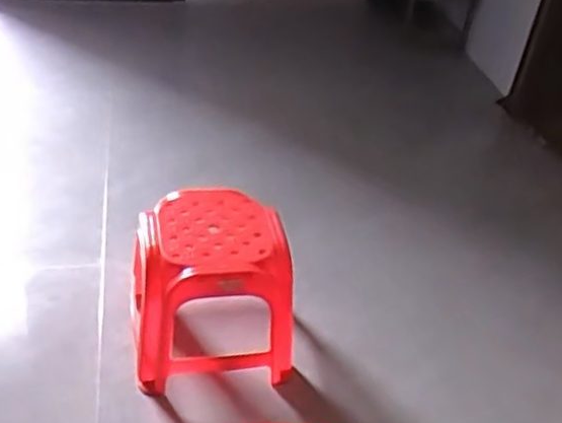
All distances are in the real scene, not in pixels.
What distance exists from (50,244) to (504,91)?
1.591 m

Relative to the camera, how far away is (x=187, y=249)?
3.914 ft

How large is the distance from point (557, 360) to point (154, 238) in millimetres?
851

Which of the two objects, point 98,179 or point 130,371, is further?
point 98,179

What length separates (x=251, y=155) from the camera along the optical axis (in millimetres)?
2057

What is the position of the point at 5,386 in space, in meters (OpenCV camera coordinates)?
(-0.506, 0.322, 1.259)

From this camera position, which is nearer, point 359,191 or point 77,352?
point 77,352

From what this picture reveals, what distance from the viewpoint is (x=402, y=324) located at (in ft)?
5.211

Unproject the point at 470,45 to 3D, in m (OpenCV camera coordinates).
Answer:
(0.678, -0.594, 2.562)

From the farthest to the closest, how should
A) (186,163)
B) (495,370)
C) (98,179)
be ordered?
(186,163), (98,179), (495,370)

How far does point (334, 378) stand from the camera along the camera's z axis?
1.379 meters

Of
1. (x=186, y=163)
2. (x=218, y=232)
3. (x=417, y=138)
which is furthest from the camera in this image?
(x=417, y=138)

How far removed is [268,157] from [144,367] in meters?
0.947

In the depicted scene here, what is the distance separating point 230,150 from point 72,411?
40.76 inches

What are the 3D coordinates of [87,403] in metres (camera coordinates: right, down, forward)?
(-0.341, 0.337, 1.210)

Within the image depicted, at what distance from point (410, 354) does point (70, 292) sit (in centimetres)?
73.4

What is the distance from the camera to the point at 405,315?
160.9 cm

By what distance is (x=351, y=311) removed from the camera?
5.250ft

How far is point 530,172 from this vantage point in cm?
198.5

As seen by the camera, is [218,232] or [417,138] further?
[417,138]

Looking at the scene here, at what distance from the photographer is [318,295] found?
1617 mm

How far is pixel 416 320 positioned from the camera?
1.601 metres

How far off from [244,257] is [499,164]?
113.3 cm
